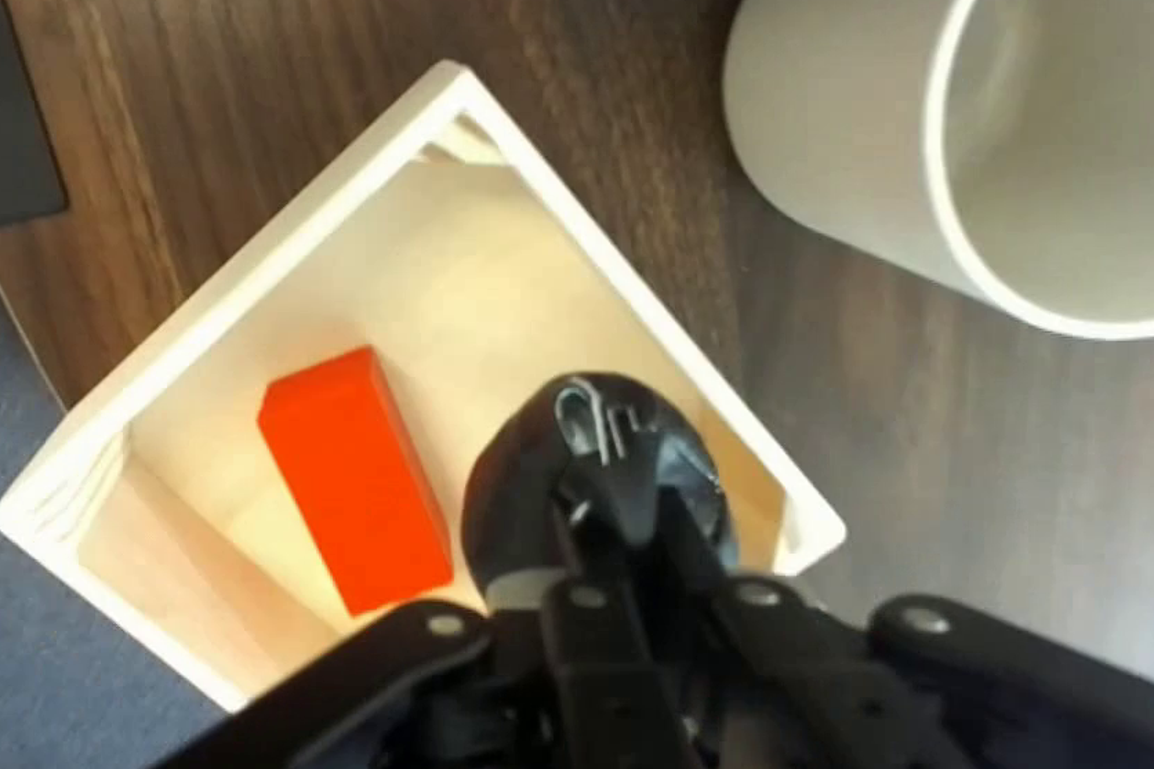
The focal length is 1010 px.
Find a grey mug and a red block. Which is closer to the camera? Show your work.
Grey mug: pixel (848, 118), depth: about 17.5 cm
Red block: pixel (356, 485), depth: about 24.8 cm
Compare the depths: 17.5 < 24.8
Answer: grey mug
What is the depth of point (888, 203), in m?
0.171
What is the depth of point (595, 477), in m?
0.161
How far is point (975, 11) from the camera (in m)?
0.236
